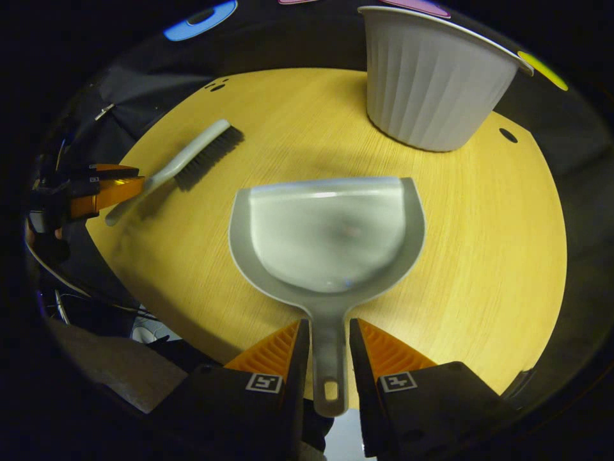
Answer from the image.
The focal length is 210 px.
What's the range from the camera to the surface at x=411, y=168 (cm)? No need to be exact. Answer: 23 centimeters.
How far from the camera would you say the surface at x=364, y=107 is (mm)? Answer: 284 millimeters.
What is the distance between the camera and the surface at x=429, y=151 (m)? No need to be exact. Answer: 0.23 meters.
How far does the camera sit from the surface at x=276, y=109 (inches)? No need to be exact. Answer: 12 inches.
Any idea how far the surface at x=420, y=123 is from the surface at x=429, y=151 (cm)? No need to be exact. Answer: 7 centimeters.
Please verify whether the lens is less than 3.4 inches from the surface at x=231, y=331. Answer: Nope.
